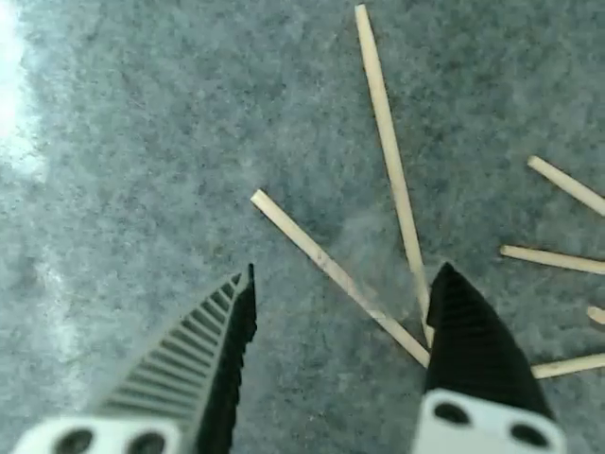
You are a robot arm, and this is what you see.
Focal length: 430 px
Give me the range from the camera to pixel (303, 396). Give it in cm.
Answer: 18 cm.
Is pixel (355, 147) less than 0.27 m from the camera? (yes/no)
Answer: Yes.
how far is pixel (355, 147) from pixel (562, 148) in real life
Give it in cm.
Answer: 8 cm.
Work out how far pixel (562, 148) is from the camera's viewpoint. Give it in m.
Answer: 0.17 m.
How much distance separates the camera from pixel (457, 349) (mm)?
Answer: 92 mm.
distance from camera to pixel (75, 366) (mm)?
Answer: 172 mm.
